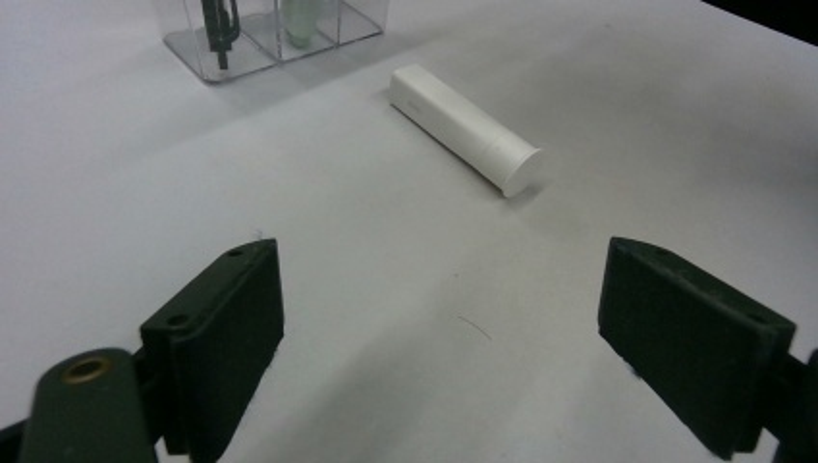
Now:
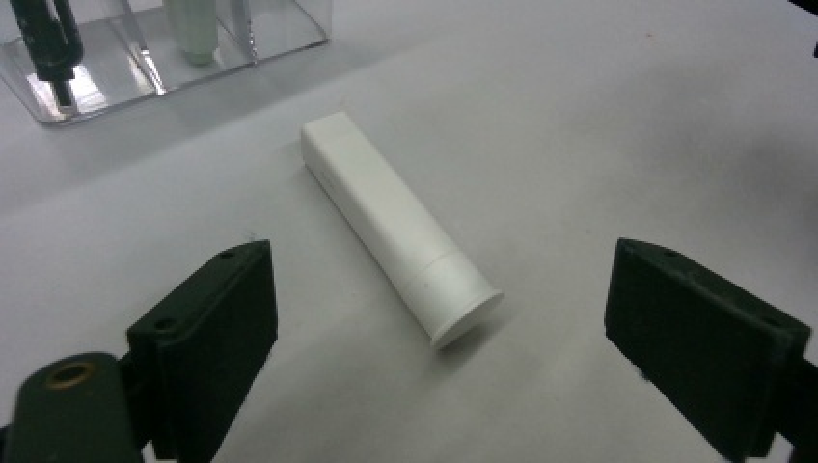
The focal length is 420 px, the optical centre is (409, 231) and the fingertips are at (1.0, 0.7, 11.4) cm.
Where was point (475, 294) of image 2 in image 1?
[525, 151]
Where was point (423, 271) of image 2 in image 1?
[491, 143]
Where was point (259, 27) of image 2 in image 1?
[341, 20]
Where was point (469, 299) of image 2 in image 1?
[523, 154]
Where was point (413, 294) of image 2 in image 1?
[486, 159]
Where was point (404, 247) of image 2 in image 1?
[478, 131]
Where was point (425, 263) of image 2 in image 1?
[493, 138]
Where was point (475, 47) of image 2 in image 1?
[487, 34]
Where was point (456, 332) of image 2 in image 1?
[520, 184]
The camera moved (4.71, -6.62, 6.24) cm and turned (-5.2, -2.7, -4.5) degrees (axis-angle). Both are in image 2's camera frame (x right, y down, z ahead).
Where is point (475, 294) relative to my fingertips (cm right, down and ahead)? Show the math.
In image 1: (525, 151)
Lens distortion: small
Corrected for the turn = (525, 151) rotated by (5.2, 2.7, 4.5) degrees = (557, 120)
Shift in y = 120 − 294 = -174 px
Pixels from centre = 120 − 231 = -111 px
Depth = (focal length × move down − pixels from centre × move ahead) ÷ shift = (420 × (-6.62) − (-111) × 6.24) ÷ (-174) = (-2780.4 − (-692.64)) ÷ (-174) = -2087.76 ÷ (-174) = 12.0 cm
Right of the camera = (x − centre x) × depth ÷ focal length = (475 − 409) × 12.0 ÷ 420 = 1.9 cm
Down from the camera = (y − centre y) × depth ÷ focal length = (294 − 231) × 12.0 ÷ 420 = 1.8 cm
Offset = (right, down, depth) − fingertips = (1.9, 1.8, 12.0) − (1.0, 0.7, 11.4) = (0.9, 1.1, 0.6) cm
Between the fingers? maybe
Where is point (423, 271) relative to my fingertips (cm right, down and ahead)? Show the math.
In image 1: (491, 143)
Lens distortion: small
Corrected for the turn = (491, 143) rotated by (5.2, 2.7, 4.5) degrees = (522, 109)
Shift in y = 109 − 271 = -162 px
Pixels from centre = 109 − 231 = -122 px
Depth = (focal length × move down − pixels from centre × move ahead) ÷ shift = (420 × (-6.62) − (-122) × 6.24) ÷ (-162) = (-2780.4 − (-761.28)) ÷ (-162) = -2019.12 ÷ (-162) = 12.5 cm
Right of the camera = (x − centre x) × depth ÷ focal length = (423 − 409) × 12.5 ÷ 420 = 0.4 cm
Down from the camera = (y − centre y) × depth ÷ focal length = (271 − 231) × 12.5 ÷ 420 = 1.2 cm
Offset = (right, down, depth) − fingertips = (0.4, 1.2, 12.5) − (1.0, 0.7, 11.4) = (-0.6, 0.5, 1.1) cm
Between the fingers? maybe
